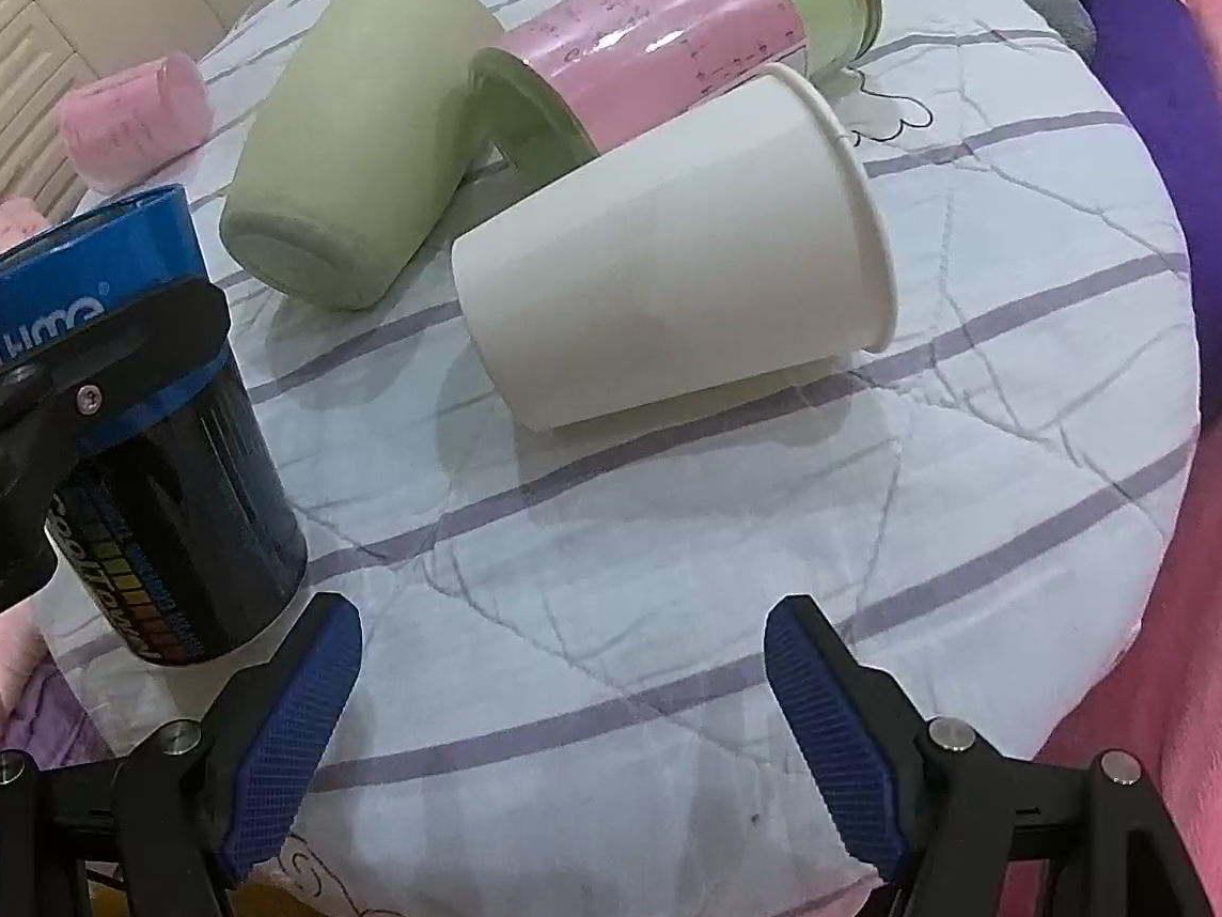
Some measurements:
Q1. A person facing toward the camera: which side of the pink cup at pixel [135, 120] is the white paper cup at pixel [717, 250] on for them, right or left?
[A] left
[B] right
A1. A

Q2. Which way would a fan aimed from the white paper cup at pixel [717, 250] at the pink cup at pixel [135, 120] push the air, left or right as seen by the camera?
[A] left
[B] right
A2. A

